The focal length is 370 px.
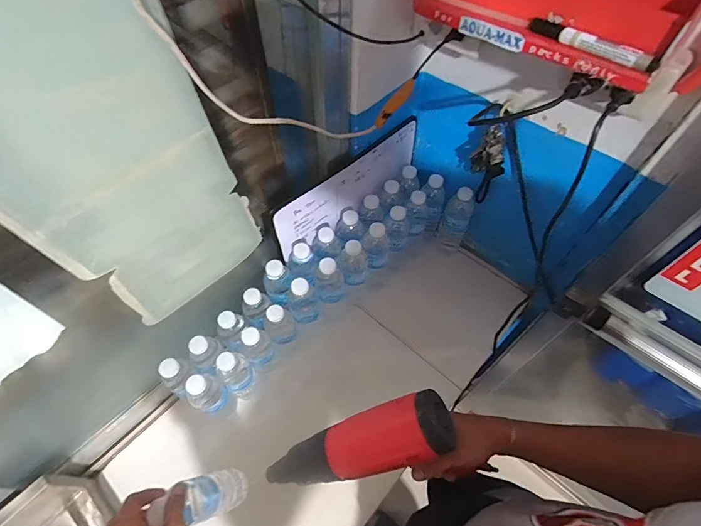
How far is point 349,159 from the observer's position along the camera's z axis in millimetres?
715

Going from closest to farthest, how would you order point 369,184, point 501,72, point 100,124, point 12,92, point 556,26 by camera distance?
point 12,92
point 100,124
point 556,26
point 501,72
point 369,184

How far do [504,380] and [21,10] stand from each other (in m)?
1.719

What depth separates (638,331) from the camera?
2.191 feet

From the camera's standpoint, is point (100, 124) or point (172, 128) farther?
point (172, 128)

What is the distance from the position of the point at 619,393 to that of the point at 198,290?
1.828 meters

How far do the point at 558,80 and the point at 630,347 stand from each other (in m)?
0.484

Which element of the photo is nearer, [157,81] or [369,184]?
[157,81]

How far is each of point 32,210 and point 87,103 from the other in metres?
0.122

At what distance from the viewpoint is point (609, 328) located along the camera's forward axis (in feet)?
2.218

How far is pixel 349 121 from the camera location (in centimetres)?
65.3

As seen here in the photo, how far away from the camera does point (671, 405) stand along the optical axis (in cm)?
155.7

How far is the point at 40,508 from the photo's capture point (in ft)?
2.013

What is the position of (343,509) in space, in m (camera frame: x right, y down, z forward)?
(-0.013, 0.437, 0.663)

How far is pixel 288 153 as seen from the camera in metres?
0.897

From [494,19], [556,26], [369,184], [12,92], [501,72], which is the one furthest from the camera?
[369,184]

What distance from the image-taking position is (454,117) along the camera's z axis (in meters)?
0.747

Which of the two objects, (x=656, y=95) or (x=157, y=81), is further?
(x=656, y=95)

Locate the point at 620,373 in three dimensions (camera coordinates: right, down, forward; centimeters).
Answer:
(117.6, 47.9, 163.2)

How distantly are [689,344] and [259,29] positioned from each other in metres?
0.958

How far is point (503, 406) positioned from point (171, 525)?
1.456m

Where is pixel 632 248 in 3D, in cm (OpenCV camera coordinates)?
(50.6, -2.7, 67.3)

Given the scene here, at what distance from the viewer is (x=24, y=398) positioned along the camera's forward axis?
577 mm
